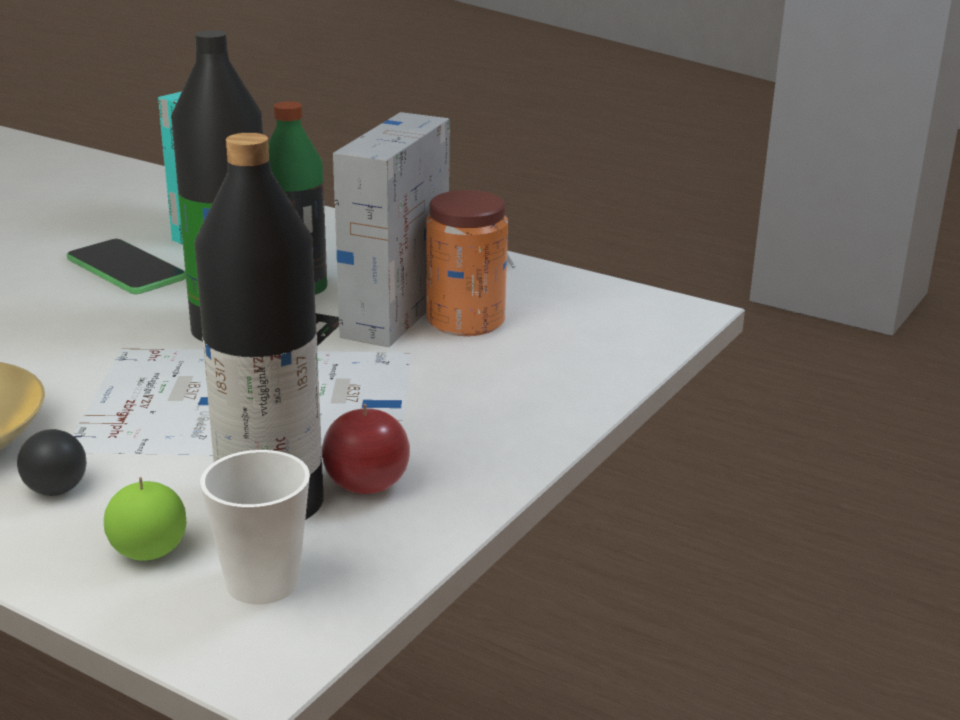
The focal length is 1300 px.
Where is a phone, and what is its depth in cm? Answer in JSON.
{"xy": [126, 266], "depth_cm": 151.0}
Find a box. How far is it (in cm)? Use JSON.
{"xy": [386, 224], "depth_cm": 128.7}
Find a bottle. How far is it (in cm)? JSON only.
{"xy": [259, 317], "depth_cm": 96.4}
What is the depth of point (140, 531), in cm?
97.4
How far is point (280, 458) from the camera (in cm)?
97.3
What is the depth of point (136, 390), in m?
1.255
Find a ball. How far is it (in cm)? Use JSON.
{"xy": [51, 462], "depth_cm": 105.5}
